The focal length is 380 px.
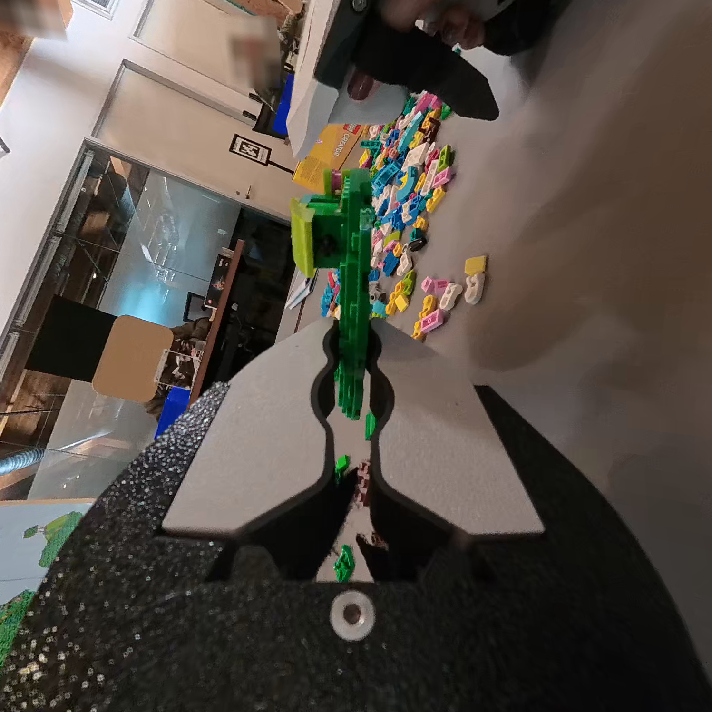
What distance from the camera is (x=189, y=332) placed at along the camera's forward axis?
7.616 ft

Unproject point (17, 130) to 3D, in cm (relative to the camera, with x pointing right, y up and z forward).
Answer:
(-301.6, 200.0, 329.7)

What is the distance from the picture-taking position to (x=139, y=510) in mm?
66

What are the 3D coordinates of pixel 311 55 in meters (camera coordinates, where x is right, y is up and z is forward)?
(-0.023, 0.150, 0.188)

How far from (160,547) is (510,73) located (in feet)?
0.879

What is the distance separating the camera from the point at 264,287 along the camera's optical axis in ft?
13.505

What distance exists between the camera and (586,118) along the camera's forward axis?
0.151m

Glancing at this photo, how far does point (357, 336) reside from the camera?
11.2cm

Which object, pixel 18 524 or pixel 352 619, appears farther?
pixel 18 524

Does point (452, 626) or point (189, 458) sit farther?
point (189, 458)

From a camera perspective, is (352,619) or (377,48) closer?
(352,619)

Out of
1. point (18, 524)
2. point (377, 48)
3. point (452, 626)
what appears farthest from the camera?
point (18, 524)

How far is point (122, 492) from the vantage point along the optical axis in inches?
2.69

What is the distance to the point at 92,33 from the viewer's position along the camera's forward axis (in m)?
3.615

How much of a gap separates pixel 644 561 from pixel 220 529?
0.067 metres

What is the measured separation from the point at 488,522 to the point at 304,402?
46 millimetres

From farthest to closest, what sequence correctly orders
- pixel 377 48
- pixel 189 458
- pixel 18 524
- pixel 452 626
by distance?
pixel 18 524
pixel 377 48
pixel 189 458
pixel 452 626

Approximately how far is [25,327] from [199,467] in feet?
14.143

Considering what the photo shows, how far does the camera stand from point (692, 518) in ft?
0.289

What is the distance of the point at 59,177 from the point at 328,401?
4.574 m

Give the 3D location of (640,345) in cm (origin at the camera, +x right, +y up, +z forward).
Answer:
(7.9, 0.3, 10.9)

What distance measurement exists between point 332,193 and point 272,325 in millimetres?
4065

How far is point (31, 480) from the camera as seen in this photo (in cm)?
322.5
